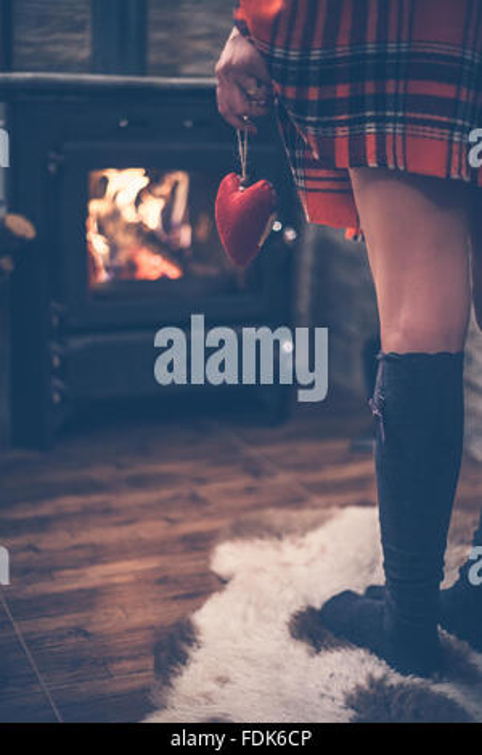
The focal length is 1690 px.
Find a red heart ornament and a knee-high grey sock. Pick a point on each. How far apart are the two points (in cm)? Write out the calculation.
Red heart ornament: at (245, 217), depth ≈ 206.5 cm
Knee-high grey sock: at (408, 510), depth ≈ 196.4 cm
Gap in the image plane ≈ 39.9 cm
Depth gap = 206.5 − 196.4 = 10.1 cm
Total distance = √(gap in the image plane² + depth gap²) = √(39.9² + 10.1²) = 41.2 cm
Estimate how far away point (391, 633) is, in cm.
202.2
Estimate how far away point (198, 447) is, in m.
2.919
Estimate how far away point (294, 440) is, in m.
2.988
